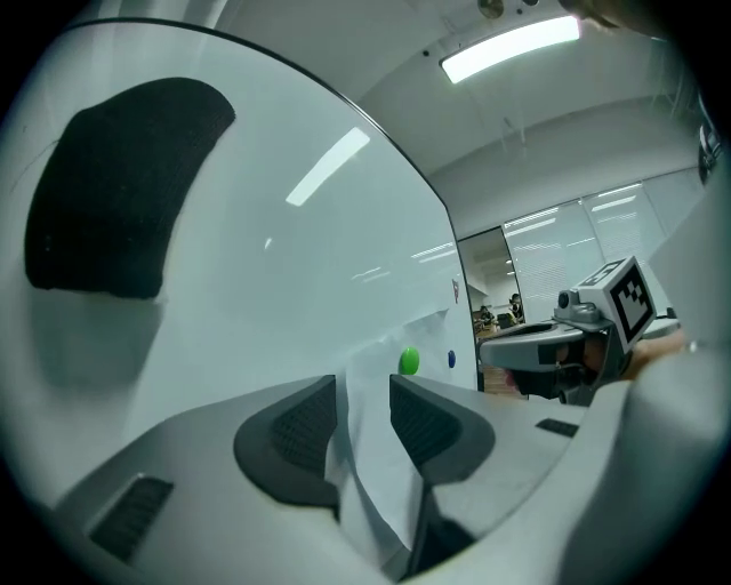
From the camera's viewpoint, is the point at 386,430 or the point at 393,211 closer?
the point at 386,430

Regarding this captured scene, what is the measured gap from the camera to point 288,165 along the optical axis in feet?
0.356

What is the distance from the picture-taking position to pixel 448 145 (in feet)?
5.867

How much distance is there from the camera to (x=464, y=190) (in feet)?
7.018

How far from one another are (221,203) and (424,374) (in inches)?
9.70

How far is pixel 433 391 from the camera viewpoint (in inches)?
3.19

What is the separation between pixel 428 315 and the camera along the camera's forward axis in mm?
234

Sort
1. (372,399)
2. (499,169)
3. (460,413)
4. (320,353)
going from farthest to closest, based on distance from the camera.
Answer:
(499,169) → (372,399) → (320,353) → (460,413)

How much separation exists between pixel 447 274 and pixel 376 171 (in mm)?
249

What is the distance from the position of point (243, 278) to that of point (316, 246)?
5.5 cm

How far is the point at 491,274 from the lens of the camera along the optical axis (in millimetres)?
2324

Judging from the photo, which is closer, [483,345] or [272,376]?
[272,376]

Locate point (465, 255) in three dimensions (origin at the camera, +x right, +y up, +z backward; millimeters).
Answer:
(1573, 591, -2497)

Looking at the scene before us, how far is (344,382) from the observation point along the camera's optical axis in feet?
0.367

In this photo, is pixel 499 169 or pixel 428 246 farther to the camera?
pixel 499 169

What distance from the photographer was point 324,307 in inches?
4.47

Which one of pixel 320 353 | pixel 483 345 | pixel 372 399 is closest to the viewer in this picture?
pixel 320 353

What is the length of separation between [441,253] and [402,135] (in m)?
2.288

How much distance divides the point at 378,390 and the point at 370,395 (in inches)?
0.41

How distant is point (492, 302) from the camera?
2421 mm

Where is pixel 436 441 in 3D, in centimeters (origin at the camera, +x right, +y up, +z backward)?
(3.2, -6.9, -6.2)

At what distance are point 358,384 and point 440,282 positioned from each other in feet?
0.809

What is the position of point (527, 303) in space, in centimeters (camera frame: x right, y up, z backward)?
(205.4, -14.1, -173.5)
